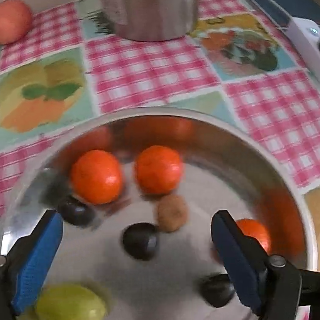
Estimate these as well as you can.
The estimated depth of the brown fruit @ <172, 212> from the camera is 16cm.
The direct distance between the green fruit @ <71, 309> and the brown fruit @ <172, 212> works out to 10cm.
